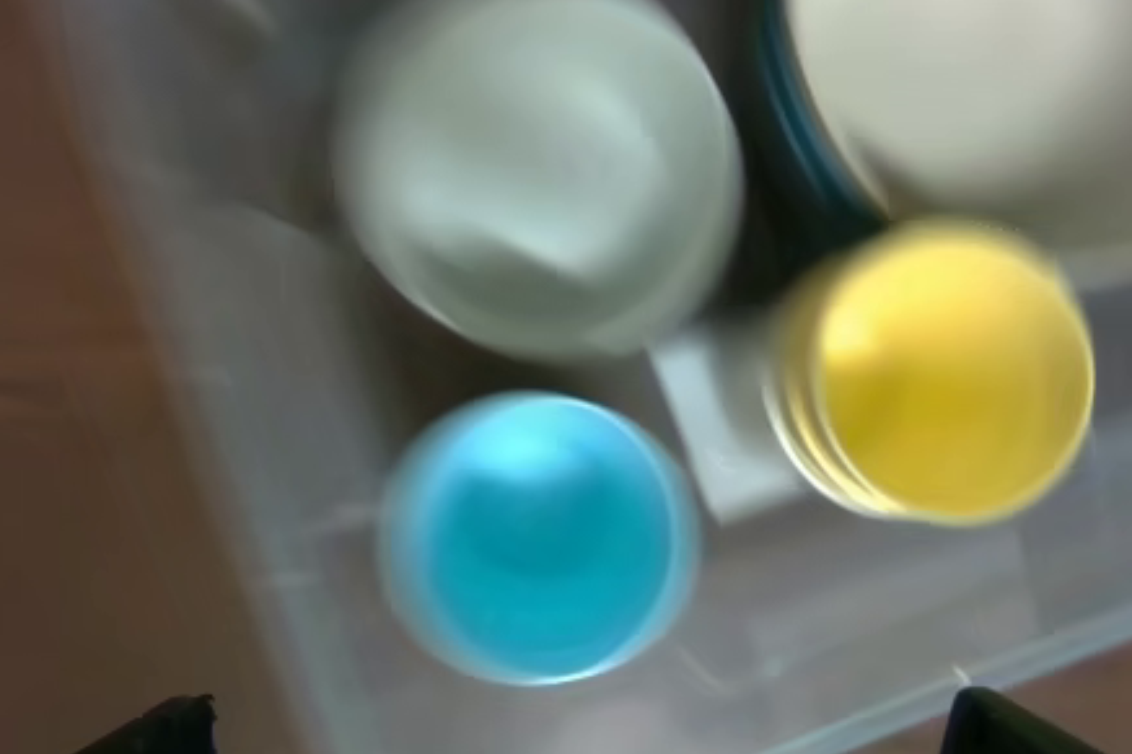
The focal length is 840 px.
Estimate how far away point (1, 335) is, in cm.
32.3
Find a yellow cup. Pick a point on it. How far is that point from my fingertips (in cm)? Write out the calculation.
Where the fingertips would meet: at (554, 737), depth ≈ 9.5 cm
Yellow cup: at (933, 343), depth ≈ 27.1 cm
Forward = object depth - fingertip depth = 27.1 - 9.5 = 17.6 cm
Right of the fingertips ≈ 12.1 cm
Down from the fingertips ≈ -6.5 cm
Straight-line distance = sqrt(forward^2 + right^2 + down^2) = sqrt(17.6^2 + 12.1^2 + (-6.5)^2) = 22.3 cm
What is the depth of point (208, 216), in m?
0.33
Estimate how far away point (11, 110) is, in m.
0.32
